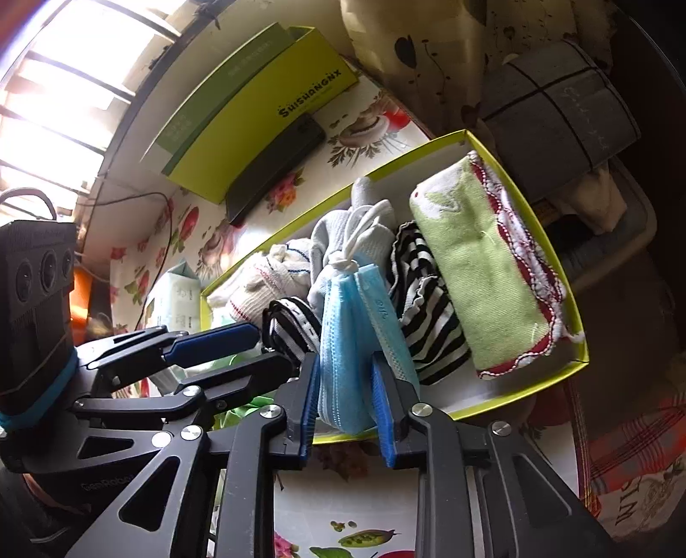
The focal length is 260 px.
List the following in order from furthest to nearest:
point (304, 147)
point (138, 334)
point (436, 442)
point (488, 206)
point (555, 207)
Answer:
point (555, 207)
point (304, 147)
point (138, 334)
point (488, 206)
point (436, 442)

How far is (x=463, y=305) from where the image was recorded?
119 mm

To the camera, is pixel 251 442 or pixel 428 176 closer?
pixel 251 442

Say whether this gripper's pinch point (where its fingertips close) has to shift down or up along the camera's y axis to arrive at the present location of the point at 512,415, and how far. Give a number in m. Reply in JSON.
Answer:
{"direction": "down", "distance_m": 0.035}

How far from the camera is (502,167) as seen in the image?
0.329m

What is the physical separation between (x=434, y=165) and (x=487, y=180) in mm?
49

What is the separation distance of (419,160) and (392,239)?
0.061 m

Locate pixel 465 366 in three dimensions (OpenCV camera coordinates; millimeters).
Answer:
(69, 42, 132)

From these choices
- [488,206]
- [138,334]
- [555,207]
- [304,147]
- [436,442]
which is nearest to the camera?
[436,442]

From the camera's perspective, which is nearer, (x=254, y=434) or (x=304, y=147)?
(x=254, y=434)

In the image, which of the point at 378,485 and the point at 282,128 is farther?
the point at 282,128

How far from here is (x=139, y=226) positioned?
0.521 meters

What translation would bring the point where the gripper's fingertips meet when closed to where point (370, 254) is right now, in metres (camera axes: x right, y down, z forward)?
(0.014, -0.056, 0.010)

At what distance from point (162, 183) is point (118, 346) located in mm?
501

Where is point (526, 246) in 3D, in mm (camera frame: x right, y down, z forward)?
(80, -20, 94)

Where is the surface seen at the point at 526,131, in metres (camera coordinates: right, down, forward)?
(0.287, -0.248, 0.278)

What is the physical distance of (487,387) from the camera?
12.1 cm

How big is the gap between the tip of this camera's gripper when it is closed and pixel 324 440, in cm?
5.7

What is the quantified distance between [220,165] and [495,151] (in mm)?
406

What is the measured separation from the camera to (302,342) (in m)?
0.147

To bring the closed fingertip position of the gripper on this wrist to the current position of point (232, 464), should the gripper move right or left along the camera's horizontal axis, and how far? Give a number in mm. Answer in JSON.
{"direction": "left", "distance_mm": 30}

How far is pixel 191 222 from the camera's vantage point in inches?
16.04

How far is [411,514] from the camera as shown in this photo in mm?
130

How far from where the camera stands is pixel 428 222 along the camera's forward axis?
13.5 cm

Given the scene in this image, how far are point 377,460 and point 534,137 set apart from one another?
1.523 ft

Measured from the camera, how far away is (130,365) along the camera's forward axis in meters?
0.113

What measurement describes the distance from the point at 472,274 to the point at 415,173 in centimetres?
8.5
